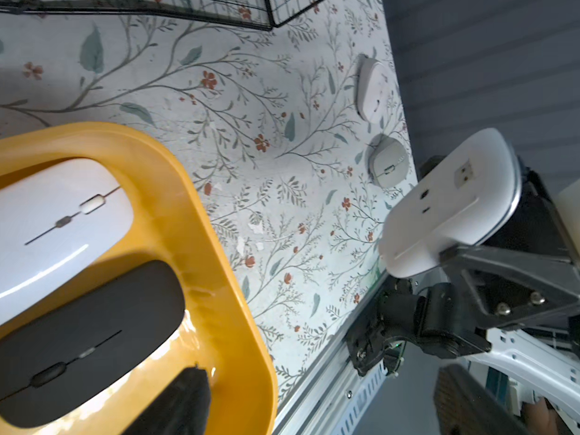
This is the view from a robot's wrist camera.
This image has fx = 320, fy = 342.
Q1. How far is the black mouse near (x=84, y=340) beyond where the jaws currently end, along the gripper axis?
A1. Roughly 6.8 centimetres.

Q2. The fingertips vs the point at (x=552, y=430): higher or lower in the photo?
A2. Higher.

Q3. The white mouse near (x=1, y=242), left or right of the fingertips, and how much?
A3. Left: 16.1 centimetres.

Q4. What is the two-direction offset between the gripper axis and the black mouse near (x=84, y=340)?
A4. Left: 13.6 centimetres, then down: 6.2 centimetres.

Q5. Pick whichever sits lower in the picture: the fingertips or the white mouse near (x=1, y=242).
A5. The fingertips.

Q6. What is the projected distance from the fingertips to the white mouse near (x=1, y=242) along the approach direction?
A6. Roughly 7.2 centimetres.

